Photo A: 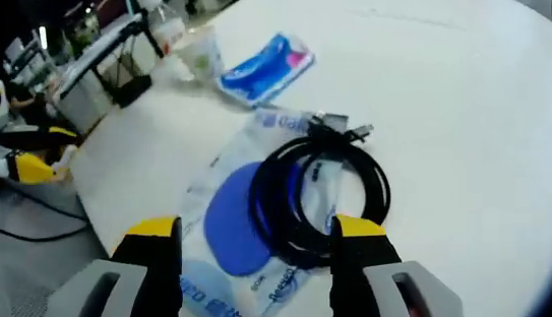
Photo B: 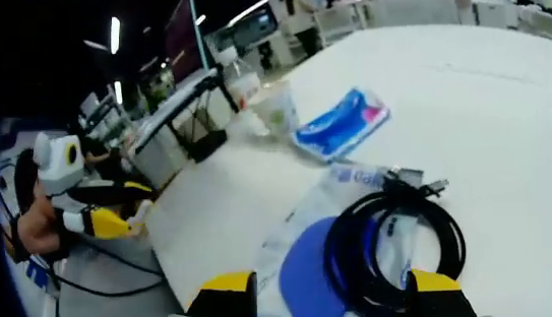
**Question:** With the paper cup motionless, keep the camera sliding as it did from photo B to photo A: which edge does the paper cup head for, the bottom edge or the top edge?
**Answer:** the top edge

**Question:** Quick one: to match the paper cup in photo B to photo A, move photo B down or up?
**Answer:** up

